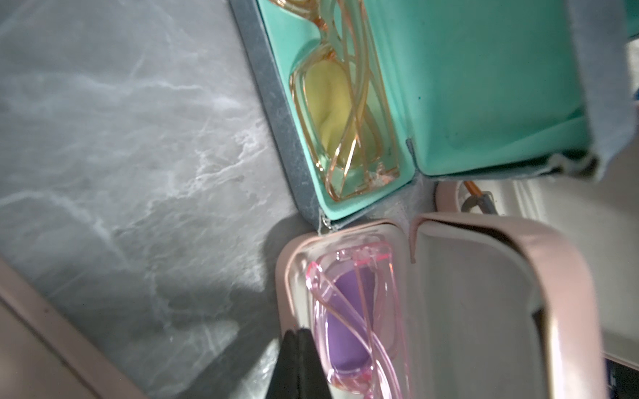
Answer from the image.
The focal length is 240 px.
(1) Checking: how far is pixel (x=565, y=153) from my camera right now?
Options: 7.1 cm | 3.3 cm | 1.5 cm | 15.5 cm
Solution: 7.1 cm
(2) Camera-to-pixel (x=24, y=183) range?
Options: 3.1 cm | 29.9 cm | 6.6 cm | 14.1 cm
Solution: 6.6 cm
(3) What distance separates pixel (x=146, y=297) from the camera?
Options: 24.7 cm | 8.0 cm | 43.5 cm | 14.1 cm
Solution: 8.0 cm
